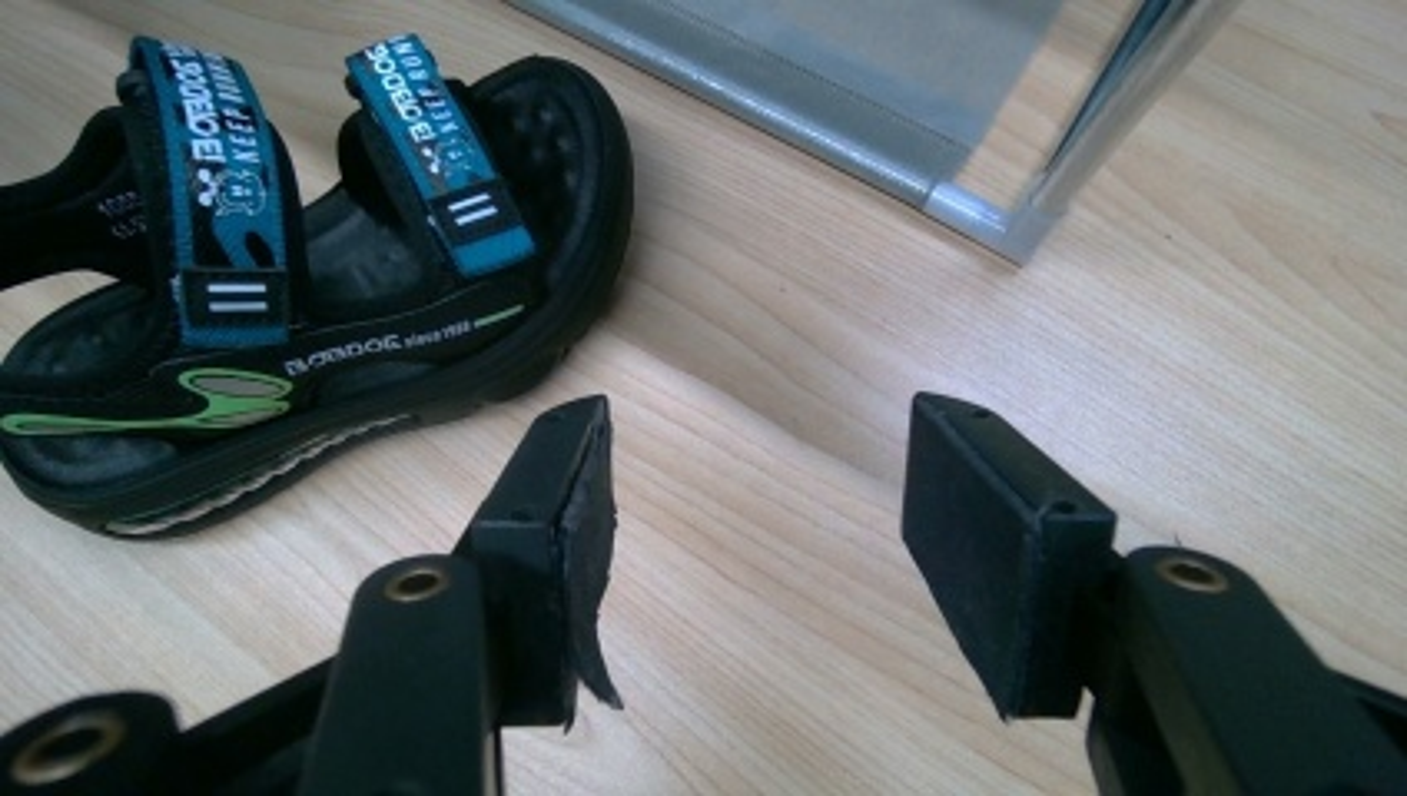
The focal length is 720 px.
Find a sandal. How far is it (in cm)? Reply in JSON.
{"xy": [296, 330], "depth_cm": 16.1}
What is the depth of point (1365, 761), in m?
0.047
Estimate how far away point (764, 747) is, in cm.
18.8
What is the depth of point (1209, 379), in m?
0.209
